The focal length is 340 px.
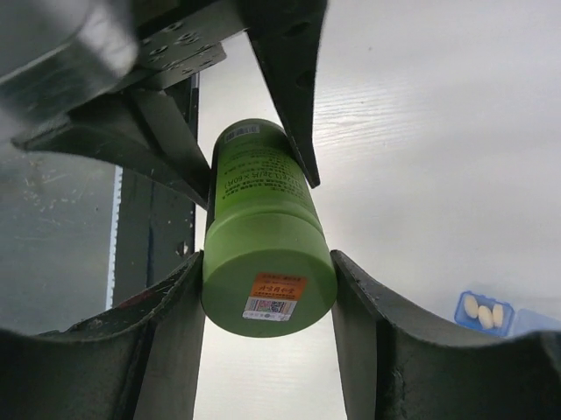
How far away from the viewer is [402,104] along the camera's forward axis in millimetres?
347

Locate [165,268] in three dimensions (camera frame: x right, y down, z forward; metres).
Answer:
(-0.140, 0.067, 0.417)

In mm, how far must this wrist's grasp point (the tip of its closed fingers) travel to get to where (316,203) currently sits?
221

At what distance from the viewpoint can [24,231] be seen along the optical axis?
0.516m

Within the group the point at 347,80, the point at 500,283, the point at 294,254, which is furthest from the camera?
the point at 347,80

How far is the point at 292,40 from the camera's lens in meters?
0.102

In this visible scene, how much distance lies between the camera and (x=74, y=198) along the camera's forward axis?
1.608ft

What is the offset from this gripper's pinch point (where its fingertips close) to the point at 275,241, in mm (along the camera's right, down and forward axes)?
(2, -11, -37)

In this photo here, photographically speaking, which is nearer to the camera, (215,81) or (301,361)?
(301,361)

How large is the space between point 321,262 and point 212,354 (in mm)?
312

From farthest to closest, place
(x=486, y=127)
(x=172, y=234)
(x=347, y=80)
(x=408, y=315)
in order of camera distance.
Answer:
(x=172, y=234), (x=347, y=80), (x=486, y=127), (x=408, y=315)

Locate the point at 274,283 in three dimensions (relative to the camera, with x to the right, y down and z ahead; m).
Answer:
(-0.002, 0.025, 0.119)

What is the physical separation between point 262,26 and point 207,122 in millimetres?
358

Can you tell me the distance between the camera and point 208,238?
127 millimetres

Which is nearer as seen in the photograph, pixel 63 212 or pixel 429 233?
pixel 429 233

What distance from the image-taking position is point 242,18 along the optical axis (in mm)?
109

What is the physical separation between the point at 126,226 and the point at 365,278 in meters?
0.407

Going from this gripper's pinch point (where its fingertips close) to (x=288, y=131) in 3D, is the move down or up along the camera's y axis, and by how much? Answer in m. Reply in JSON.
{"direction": "up", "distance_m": 0.056}

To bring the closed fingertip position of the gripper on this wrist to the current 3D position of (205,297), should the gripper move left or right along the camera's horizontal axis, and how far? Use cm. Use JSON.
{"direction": "left", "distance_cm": 2.2}

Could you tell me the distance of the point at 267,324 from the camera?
134mm

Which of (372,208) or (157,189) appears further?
(157,189)

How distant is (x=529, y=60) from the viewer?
31.1 centimetres

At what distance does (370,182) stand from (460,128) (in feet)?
0.319

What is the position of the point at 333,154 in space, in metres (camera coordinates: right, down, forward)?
(0.056, -0.062, 0.365)

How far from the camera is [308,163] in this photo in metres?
0.173

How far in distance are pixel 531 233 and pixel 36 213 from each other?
0.624 m

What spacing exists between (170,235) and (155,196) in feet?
0.187
